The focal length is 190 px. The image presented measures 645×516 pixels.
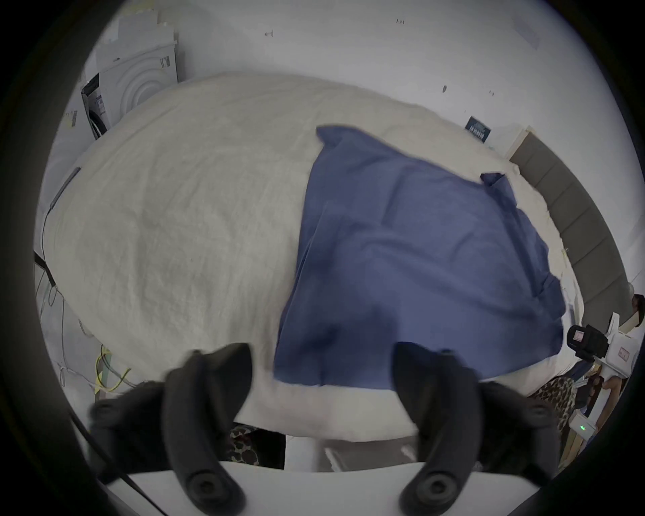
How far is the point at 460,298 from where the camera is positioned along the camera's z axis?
18.5cm

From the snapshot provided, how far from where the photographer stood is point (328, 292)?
0.532 ft

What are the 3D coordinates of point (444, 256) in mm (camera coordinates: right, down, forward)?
(152, -3, 207)

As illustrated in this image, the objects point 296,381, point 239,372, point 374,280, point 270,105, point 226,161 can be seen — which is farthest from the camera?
point 270,105

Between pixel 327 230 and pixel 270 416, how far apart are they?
0.176 metres

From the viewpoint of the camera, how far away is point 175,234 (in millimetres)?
163

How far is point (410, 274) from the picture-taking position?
186mm

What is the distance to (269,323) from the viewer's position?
0.472 feet

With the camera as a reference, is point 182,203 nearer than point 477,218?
Yes

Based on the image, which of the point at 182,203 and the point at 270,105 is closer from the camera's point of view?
the point at 182,203

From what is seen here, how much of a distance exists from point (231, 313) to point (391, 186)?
0.254m

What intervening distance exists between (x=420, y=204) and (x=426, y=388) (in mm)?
249

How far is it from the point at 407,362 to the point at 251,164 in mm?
269

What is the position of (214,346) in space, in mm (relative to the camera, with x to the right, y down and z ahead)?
(-87, 70, 126)

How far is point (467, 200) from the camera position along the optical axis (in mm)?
291

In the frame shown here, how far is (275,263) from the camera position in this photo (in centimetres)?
16.8

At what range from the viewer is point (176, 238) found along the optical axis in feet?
0.529

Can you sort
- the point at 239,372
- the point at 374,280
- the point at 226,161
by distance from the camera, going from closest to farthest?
the point at 239,372
the point at 374,280
the point at 226,161

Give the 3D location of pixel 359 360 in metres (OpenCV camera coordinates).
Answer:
(0.030, 0.084, 0.141)

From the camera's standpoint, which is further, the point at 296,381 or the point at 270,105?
the point at 270,105

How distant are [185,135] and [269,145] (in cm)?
19.4

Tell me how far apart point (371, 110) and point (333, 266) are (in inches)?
20.38

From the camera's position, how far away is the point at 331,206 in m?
0.208
